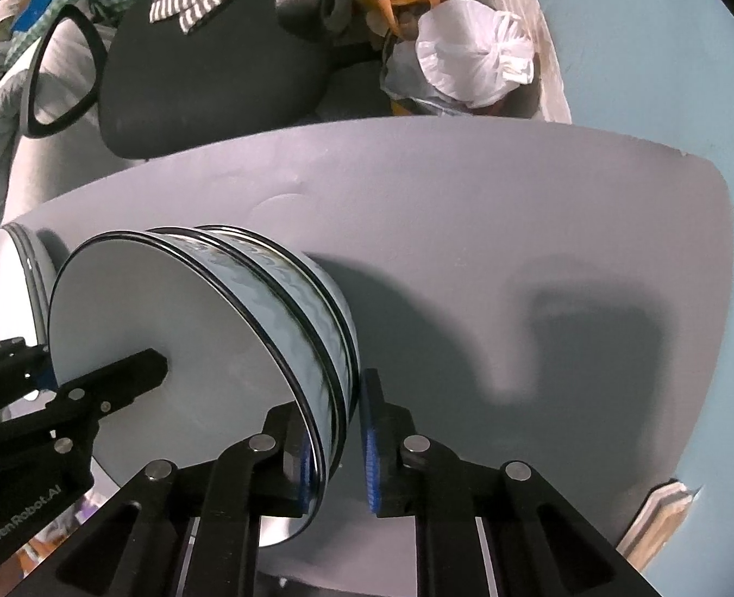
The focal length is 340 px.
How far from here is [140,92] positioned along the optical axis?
35.6 centimetres

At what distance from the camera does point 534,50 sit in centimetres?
33.1

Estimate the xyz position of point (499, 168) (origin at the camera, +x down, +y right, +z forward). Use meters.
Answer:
(-0.057, 0.060, 0.133)

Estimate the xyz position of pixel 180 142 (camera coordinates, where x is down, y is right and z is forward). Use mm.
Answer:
(-225, -263, 386)

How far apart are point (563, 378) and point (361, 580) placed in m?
0.231

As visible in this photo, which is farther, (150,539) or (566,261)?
(566,261)

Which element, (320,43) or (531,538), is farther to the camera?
(320,43)

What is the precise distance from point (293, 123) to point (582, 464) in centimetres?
45.4

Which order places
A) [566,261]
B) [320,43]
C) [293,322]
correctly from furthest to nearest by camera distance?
1. [320,43]
2. [566,261]
3. [293,322]

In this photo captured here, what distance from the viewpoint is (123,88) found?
0.357 meters

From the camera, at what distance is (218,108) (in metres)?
0.356

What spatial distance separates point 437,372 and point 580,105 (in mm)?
376

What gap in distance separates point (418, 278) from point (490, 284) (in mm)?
34

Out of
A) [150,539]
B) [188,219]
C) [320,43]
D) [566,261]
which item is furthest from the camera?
[320,43]

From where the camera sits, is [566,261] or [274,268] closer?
[274,268]

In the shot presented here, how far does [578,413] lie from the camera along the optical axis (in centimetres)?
15.0

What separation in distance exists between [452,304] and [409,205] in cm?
4.9

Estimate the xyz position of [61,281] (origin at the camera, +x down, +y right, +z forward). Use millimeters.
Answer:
(-6, -110, 83)

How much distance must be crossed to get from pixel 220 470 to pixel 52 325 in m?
0.098

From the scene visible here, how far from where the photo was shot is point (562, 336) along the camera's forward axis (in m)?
0.144

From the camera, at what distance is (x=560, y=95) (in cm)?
33.2

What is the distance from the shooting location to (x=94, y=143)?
644 millimetres

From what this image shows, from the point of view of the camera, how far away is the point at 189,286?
4.85 inches
